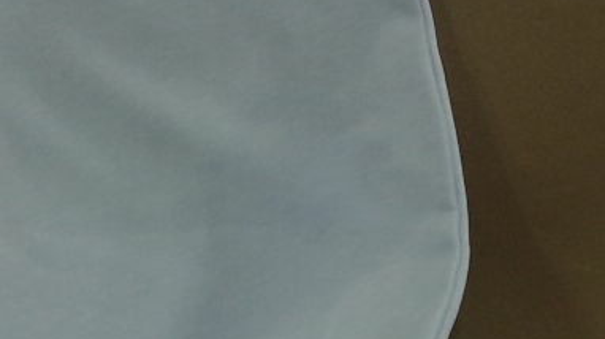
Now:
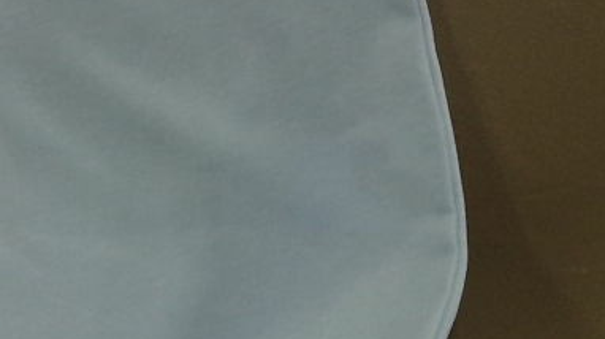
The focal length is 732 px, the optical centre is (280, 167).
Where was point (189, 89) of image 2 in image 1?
[191, 88]
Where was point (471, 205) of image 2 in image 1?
[473, 202]
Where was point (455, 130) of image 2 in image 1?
[457, 128]
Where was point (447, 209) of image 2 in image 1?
[449, 207]
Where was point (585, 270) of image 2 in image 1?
[588, 267]
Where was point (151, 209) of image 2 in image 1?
[154, 208]
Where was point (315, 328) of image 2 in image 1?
[319, 326]
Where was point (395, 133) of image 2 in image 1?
[397, 132]
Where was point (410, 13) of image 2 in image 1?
[413, 11]
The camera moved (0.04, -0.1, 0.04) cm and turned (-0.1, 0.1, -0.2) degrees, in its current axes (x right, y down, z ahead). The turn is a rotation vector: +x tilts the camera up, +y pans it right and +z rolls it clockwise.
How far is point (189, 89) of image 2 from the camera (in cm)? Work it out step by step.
Match in image 1: (191, 88)
Lens distortion: small
Corrected for the turn = (191, 88) rotated by (0.1, -0.1, 0.2) degrees = (190, 86)
Shift in y = 86 - 89 = -3 px, too small to triangulate
Estimated depth ≈ 23.2 cm
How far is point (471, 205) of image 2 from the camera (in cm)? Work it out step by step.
Match in image 1: (473, 202)
Lens distortion: small
Corrected for the turn = (473, 202) rotated by (0.1, -0.1, 0.2) degrees = (471, 201)
Shift in y = 201 - 205 = -4 px, too small to triangulate
Estimated depth ≈ 22.0 cm
